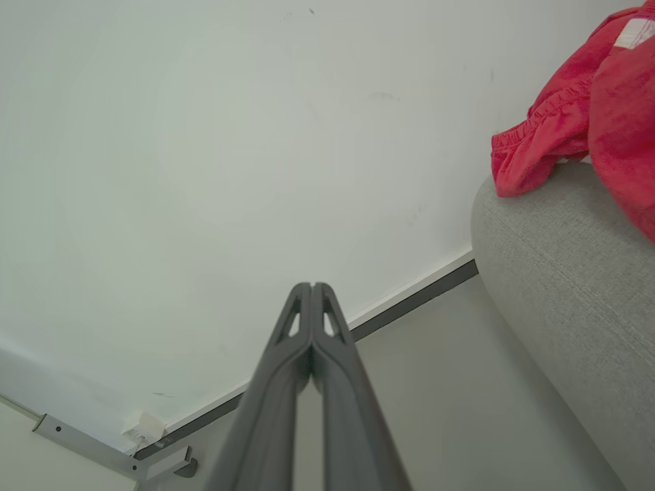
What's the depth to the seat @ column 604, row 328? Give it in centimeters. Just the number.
21.6
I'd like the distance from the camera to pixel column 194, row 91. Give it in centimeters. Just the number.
54.5
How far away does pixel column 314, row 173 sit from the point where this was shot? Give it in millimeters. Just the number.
617
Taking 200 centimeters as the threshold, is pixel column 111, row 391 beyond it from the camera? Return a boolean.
false
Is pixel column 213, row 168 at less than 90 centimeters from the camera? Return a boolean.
true
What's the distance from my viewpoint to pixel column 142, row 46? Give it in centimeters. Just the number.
51.1
